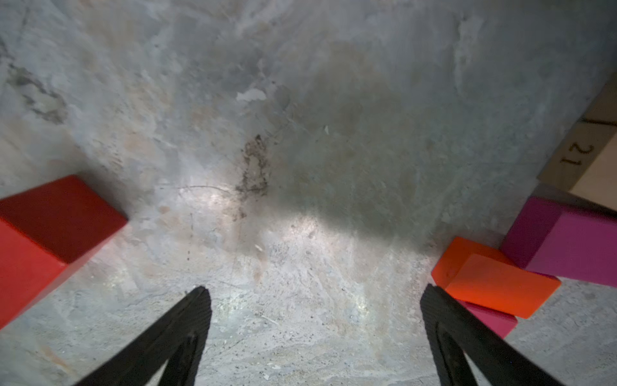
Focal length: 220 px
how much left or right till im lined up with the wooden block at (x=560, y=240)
right by 10.8 centimetres
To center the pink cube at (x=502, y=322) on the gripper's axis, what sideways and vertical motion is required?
right by 9.9 centimetres, down by 2.1 centimetres
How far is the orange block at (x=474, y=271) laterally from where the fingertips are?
right by 7.6 centimetres
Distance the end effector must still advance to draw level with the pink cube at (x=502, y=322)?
1.2 centimetres
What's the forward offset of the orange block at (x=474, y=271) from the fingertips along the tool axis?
1.5 centimetres
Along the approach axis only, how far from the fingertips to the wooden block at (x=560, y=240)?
1.5 centimetres
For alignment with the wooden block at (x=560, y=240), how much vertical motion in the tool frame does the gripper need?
up by 2.7 centimetres
